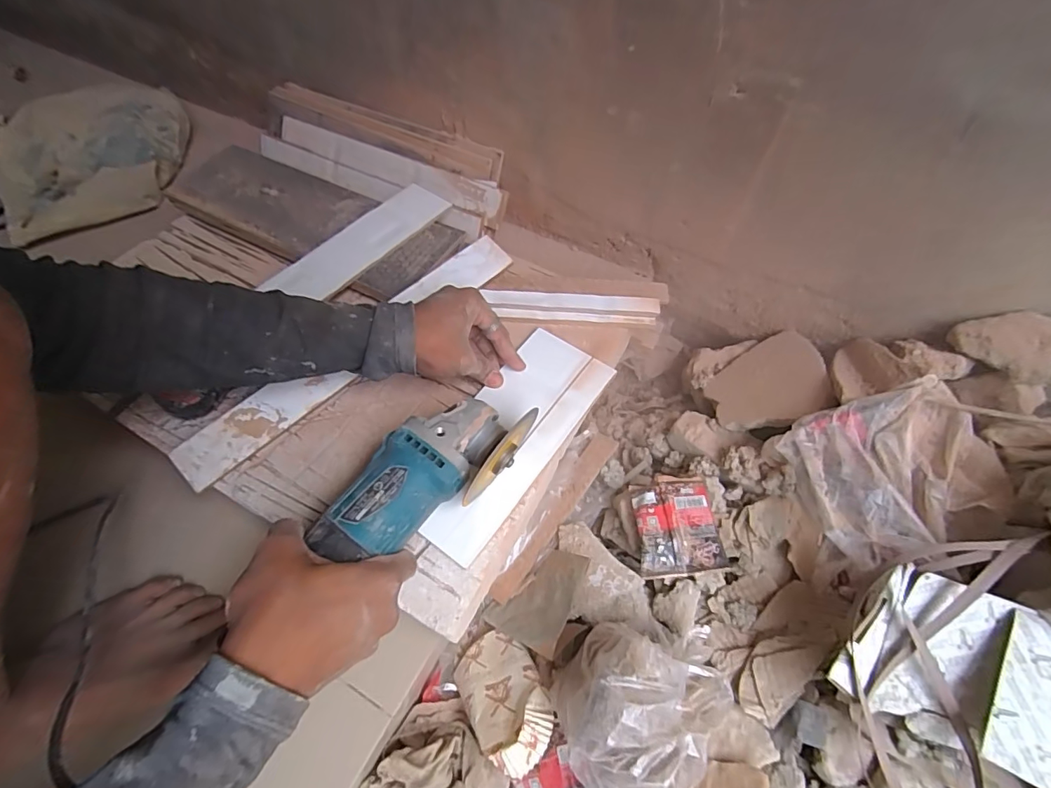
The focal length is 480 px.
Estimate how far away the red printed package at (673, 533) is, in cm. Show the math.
Opposite edges: (669, 476), (684, 576)
Physical size ≈ 11.3 cm
Apparent size = √((684 - 669)² + (576 - 476)²) = 101 px
Distance from the camera = focal length · physical size / apparent size = 480 · 11.3 / 101 = 53.7 cm
